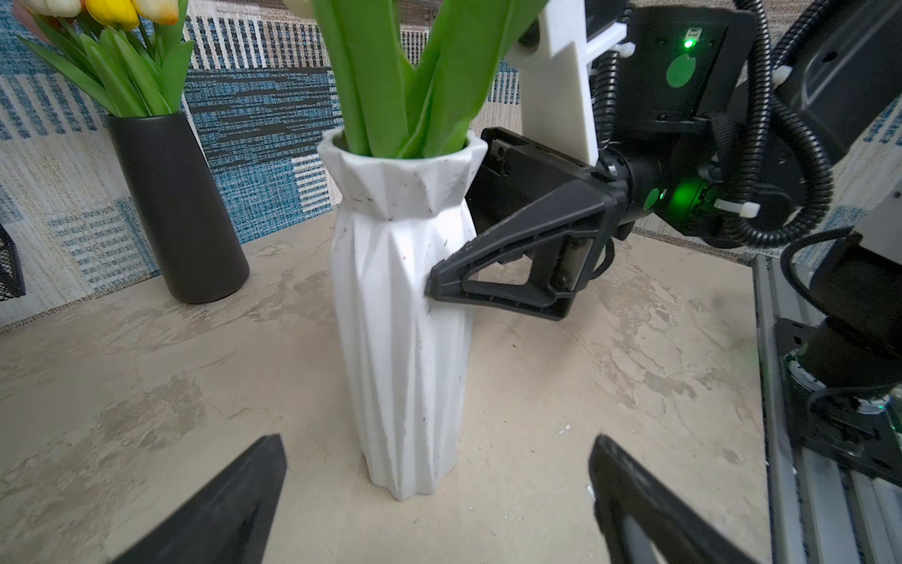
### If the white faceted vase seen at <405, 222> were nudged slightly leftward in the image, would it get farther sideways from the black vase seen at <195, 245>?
no

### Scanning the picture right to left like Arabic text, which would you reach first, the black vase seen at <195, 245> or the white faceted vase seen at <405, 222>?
the white faceted vase

